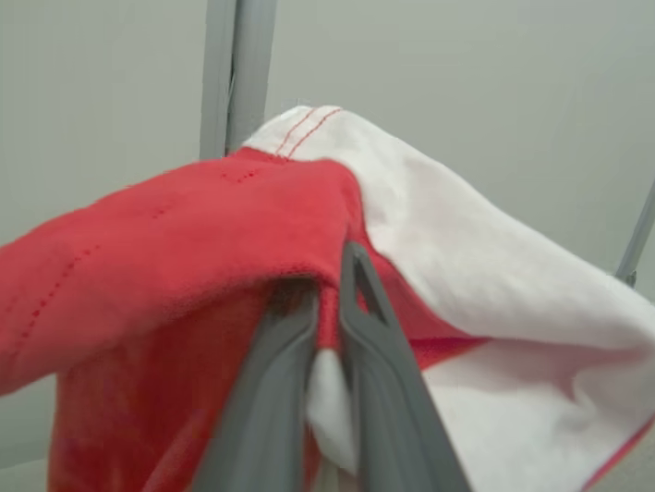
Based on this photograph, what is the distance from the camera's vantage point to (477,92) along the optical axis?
0.67 m

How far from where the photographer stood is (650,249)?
1.10 m

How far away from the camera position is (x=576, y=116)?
2.630ft

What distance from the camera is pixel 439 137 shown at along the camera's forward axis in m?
0.67

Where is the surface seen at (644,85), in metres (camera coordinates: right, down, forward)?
(0.639, -0.323, 0.866)

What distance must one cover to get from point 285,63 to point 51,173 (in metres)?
0.27

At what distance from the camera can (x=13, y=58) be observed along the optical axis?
15.50 inches

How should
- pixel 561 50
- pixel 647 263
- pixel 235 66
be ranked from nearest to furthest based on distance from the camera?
pixel 235 66
pixel 561 50
pixel 647 263

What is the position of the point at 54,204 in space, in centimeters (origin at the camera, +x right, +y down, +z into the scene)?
(-27.3, -4.1, 45.3)

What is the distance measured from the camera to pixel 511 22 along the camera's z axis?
651 millimetres

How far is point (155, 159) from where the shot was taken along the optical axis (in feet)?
1.60

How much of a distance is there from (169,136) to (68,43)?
124 mm

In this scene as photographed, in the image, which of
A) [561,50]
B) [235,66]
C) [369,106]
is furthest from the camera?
[561,50]

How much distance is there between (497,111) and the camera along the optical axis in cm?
70.4

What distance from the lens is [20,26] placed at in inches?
15.27

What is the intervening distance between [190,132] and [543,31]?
57.2 centimetres

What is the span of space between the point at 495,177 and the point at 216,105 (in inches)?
19.05

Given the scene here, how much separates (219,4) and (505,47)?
0.44 metres

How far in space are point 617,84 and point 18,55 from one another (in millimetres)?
945

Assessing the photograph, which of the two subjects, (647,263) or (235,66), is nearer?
(235,66)

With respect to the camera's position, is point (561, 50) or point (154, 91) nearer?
point (154, 91)

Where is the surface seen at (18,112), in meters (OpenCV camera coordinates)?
(-0.284, -0.123, 0.411)
